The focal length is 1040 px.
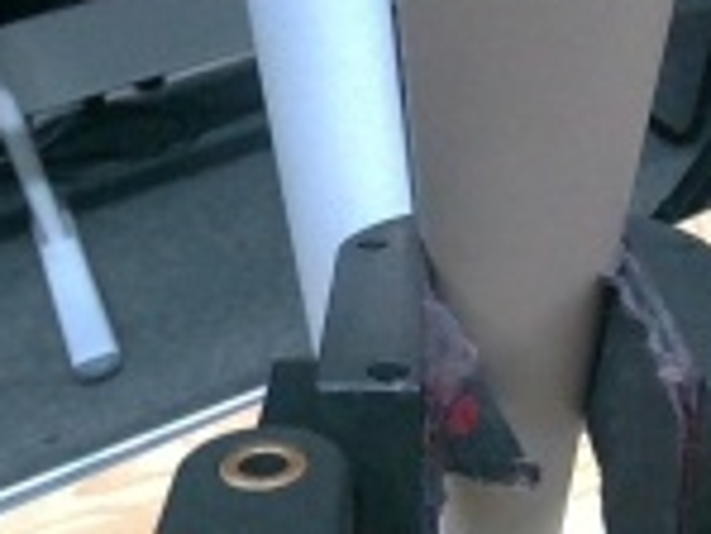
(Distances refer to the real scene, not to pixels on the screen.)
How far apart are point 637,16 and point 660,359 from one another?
0.027 metres

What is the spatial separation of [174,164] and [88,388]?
22.62 inches

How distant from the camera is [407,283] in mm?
93

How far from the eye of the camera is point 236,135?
1.955 m

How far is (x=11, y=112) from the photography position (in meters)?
1.586

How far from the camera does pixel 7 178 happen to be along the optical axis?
194.7cm

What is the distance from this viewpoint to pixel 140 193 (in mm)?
1841

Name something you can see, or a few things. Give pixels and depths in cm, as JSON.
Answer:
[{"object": "beige slotted spoon", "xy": [532, 59], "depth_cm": 7.6}]

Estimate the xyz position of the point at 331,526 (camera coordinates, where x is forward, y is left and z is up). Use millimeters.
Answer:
(67, 1, -17)

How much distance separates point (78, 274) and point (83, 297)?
5.4 centimetres

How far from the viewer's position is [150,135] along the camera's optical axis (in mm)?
1993

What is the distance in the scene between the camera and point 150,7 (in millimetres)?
1623

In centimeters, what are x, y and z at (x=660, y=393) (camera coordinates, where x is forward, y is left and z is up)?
(7.9, -2.4, -1.0)

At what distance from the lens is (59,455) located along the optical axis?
4.412 feet

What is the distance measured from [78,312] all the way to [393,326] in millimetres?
1476
